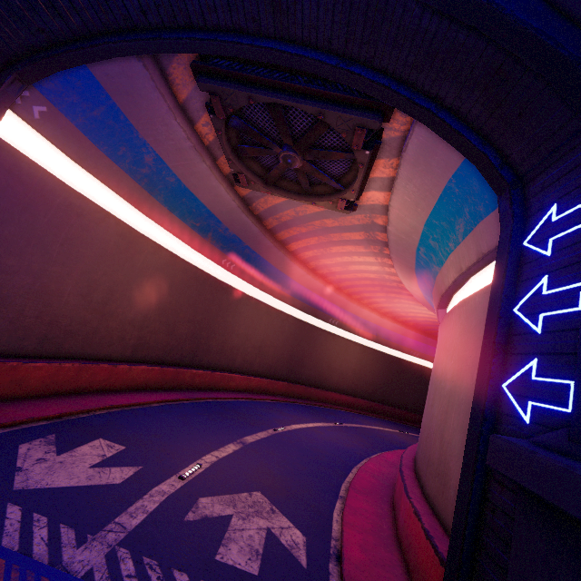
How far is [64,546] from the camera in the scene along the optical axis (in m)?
5.16

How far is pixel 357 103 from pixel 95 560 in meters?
11.4

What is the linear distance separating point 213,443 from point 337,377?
24.2 m

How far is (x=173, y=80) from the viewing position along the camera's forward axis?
31.2 ft

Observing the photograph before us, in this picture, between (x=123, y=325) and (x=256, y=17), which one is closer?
(x=256, y=17)

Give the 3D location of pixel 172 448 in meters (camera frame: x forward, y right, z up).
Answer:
(10.21, -4.13, -5.57)

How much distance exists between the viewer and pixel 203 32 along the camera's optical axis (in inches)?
292

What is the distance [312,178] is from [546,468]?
11.5 m

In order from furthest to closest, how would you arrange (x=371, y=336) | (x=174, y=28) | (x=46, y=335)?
(x=371, y=336) > (x=46, y=335) > (x=174, y=28)

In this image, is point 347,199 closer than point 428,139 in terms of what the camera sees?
No

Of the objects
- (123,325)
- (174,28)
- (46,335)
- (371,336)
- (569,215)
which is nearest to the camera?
(569,215)

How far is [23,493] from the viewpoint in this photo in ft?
20.0

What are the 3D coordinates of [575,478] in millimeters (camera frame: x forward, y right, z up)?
(2957, 2897, -1917)

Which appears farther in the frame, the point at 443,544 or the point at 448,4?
the point at 443,544

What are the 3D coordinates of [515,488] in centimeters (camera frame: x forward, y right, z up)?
(441, 341, -301)

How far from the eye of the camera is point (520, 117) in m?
5.59

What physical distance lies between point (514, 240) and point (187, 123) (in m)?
11.2

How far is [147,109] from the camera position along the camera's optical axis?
9.93 metres

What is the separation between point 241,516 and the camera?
7.57 meters

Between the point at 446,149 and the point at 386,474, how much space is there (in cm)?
1420

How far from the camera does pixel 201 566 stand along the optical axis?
5.66 meters

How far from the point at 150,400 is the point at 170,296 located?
19.0 feet

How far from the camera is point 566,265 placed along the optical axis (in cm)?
465
